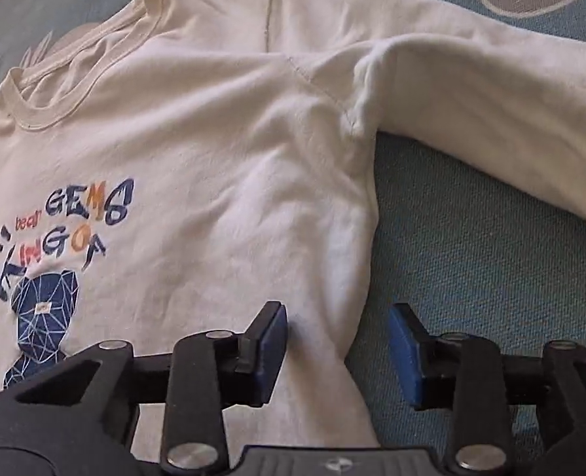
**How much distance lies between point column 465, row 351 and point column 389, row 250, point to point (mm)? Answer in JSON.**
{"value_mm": 97}

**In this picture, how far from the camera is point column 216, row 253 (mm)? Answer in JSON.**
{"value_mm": 218}

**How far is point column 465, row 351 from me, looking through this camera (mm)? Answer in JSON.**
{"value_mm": 93}

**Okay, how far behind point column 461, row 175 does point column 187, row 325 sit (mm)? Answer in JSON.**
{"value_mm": 32}

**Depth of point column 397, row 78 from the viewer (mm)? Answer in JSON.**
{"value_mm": 170}

